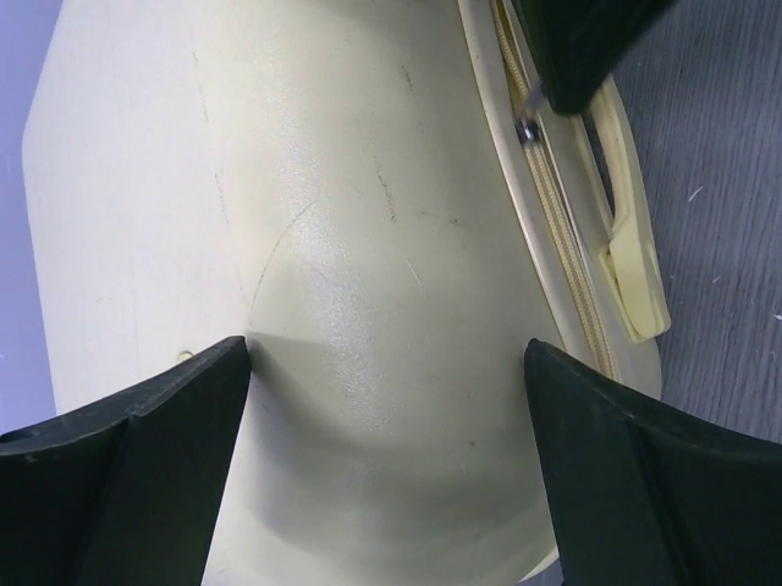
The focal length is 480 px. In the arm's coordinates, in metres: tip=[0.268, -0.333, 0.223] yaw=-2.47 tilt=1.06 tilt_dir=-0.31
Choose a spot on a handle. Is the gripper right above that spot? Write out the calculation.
Handle: pixel (629, 244)
Where the gripper would land: (384, 349)
Offset right in the image ~ 0.033 m
Offset up in the image ~ 0.036 m
Image right, in the arm's axes = (cos(yaw), sin(yaw)) = (cos(-2.47), sin(-2.47)) = (-0.783, -0.622)
Image up, in the arm's axes = (-sin(yaw), cos(yaw)) = (0.622, -0.783)
Move = offset right * image right + offset up * image up = 0.033 * (-0.783, -0.622) + 0.036 * (0.622, -0.783) = (-0.003, -0.049) m
Goal = tip + move = (0.268, -0.333) + (-0.003, -0.049) = (0.265, -0.382) m
Length of the move = sqrt((-0.003)**2 + (-0.049)**2) = 0.049 m
Lined up (within 0.02 m)? 0.049 >= 0.02, so no
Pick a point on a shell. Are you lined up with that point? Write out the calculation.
Shell: pixel (342, 220)
Where the gripper would land: (384, 349)
Offset right in the image ~ -0.017 m
Offset up in the image ~ 0.041 m
Image right, in the arm's axes = (cos(yaw), sin(yaw)) = (cos(-2.47), sin(-2.47)) = (-0.783, -0.622)
Image up, in the arm's axes = (-sin(yaw), cos(yaw)) = (0.622, -0.783)
Move = offset right * image right + offset up * image up = -0.017 * (-0.783, -0.622) + 0.041 * (0.622, -0.783) = (0.039, -0.022) m
Goal = tip + move = (0.268, -0.333) + (0.039, -0.022) = (0.307, -0.355) m
Length of the move = sqrt(0.039**2 + (-0.022)**2) = 0.045 m
Lined up (within 0.02 m)? 0.045 >= 0.02, so no
